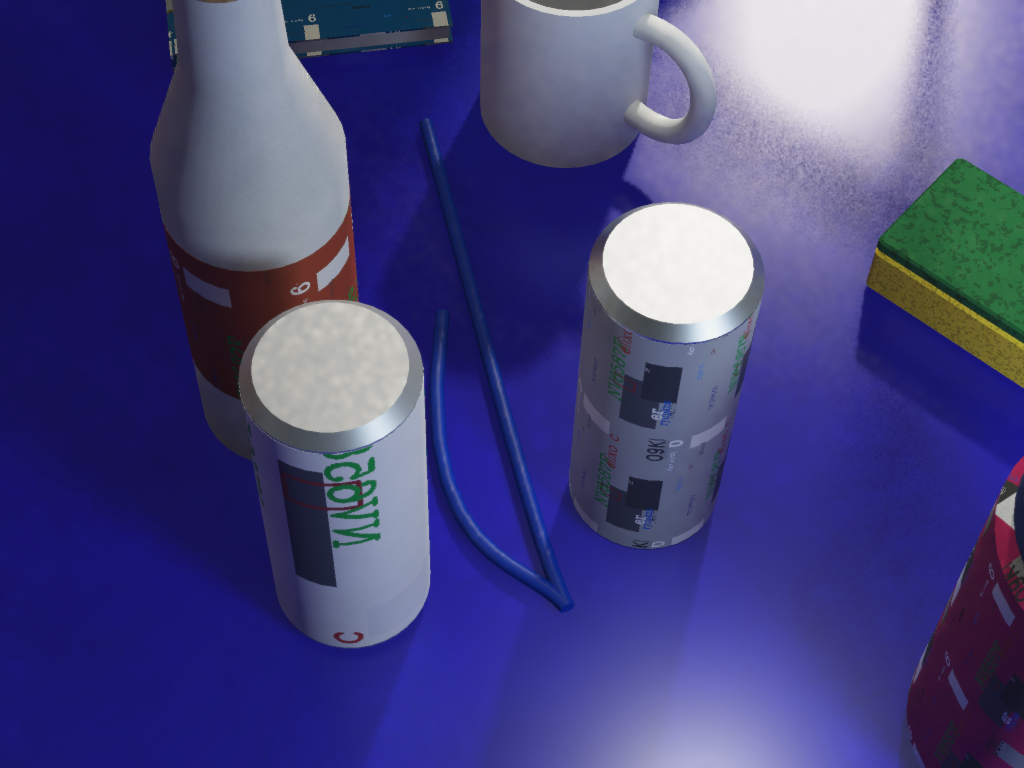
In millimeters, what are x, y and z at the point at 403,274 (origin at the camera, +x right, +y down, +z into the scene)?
(-42, -42, 713)

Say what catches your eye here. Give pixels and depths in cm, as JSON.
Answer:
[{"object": "mug", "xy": [582, 78], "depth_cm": 70.2}]

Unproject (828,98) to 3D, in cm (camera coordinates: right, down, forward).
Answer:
(13.2, -11.9, 76.9)

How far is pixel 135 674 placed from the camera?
2.028 ft

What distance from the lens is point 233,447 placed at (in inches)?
26.14

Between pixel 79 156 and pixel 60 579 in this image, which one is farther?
pixel 79 156

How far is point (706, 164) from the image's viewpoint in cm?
74.8

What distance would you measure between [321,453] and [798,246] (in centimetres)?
27.7

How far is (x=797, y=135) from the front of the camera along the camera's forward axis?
2.485 ft

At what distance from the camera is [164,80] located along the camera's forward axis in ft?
2.516

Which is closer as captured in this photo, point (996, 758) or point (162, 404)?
point (996, 758)

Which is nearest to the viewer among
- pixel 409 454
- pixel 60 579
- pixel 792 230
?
pixel 409 454

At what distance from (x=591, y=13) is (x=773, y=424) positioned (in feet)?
0.541

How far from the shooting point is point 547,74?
701mm

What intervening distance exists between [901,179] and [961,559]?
174 millimetres

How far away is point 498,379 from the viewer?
681mm

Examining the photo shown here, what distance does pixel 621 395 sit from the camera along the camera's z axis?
57.1 centimetres

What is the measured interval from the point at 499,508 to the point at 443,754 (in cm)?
9.5
